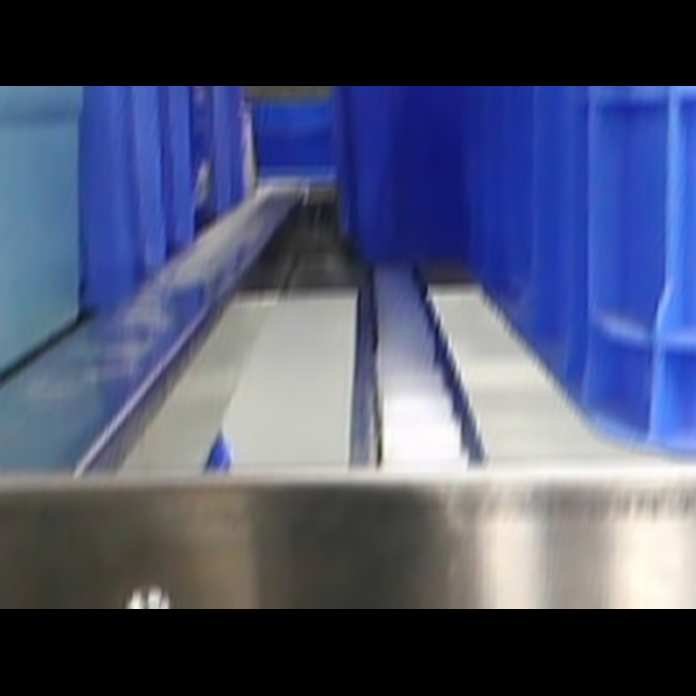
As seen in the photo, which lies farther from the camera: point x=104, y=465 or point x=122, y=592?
point x=104, y=465
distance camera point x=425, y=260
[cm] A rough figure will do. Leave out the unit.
71
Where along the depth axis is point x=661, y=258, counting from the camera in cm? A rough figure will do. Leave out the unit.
29
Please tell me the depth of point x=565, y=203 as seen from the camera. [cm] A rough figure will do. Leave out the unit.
36
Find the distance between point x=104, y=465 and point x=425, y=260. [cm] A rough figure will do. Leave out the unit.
44
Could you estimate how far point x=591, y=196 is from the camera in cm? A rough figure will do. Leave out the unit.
32
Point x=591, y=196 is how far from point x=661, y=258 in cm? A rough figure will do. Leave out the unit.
4
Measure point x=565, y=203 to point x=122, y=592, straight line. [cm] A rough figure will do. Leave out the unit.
19
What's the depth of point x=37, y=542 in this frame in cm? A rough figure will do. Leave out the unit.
23
